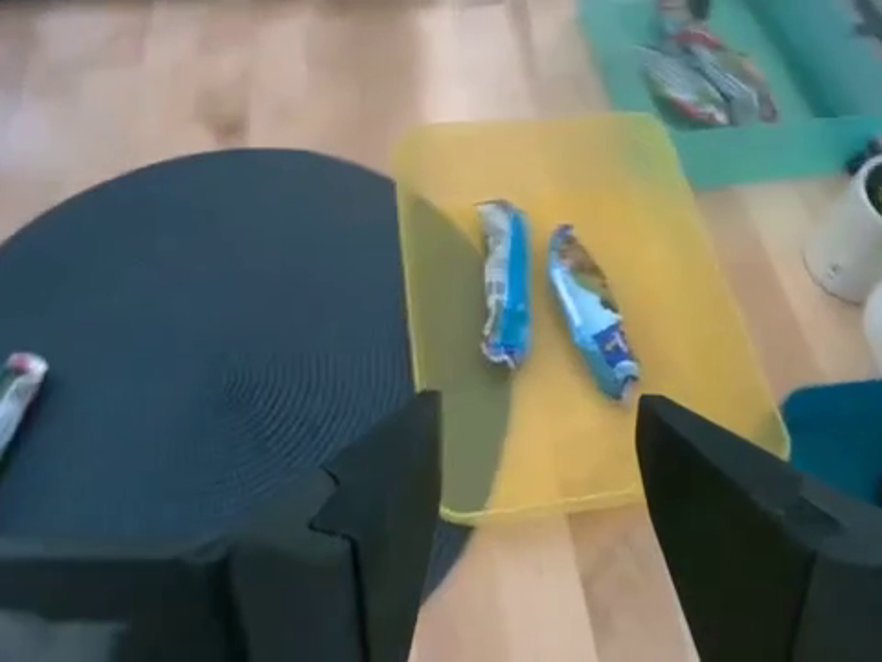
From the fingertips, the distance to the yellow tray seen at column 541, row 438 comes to 26.0 centimeters.
